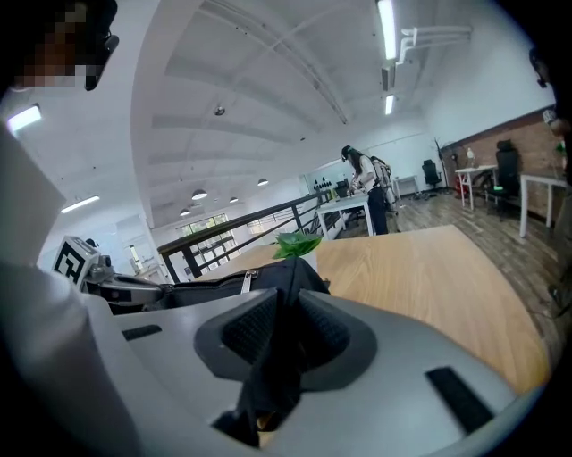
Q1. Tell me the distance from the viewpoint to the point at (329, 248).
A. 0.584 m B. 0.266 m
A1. A.

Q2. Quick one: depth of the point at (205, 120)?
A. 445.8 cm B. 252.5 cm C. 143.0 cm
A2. B.

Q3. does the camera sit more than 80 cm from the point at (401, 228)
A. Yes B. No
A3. A.

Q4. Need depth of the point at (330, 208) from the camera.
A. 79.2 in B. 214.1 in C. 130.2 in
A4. A.

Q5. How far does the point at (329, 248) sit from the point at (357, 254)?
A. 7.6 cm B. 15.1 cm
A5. B.

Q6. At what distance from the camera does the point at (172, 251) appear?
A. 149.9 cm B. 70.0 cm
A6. B.

